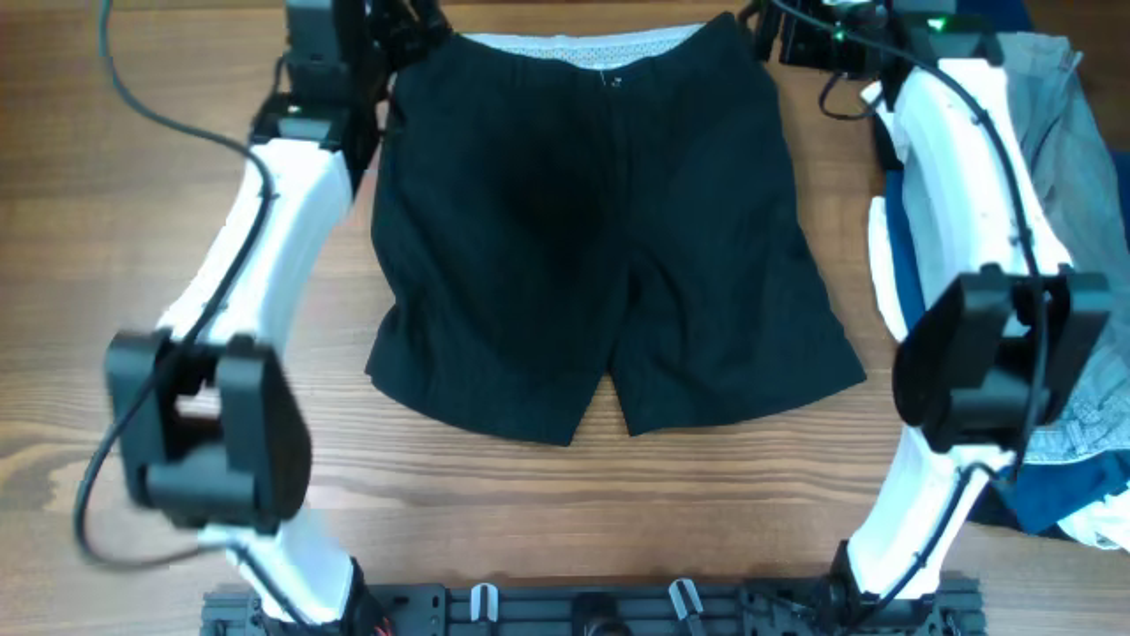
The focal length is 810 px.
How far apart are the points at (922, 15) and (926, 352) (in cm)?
25.7
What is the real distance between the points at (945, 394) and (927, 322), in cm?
4.7
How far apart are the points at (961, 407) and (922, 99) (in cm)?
21.7
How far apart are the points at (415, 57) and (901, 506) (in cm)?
55.8
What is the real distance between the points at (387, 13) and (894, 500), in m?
0.58
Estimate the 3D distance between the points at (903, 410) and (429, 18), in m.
0.52
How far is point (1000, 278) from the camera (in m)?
0.48
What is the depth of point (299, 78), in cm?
61.8
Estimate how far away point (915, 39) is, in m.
0.58
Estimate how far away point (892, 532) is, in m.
0.63
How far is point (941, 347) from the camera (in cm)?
49.8
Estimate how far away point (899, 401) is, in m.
0.56
